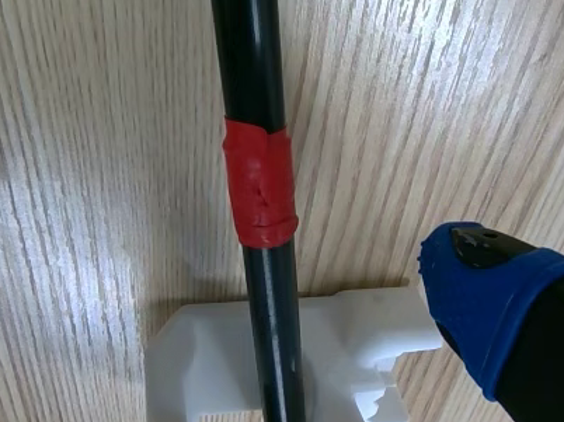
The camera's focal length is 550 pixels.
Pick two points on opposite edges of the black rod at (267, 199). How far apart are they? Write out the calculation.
Real size ~ 1.2 cm
Opposite edges: (231, 203), (292, 198)
Size in the image = sqrt((292 - 231)**2 + (203 - 198)**2) = 61 px
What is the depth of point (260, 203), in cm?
10.6
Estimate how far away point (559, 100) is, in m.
0.142
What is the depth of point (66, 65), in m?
0.116
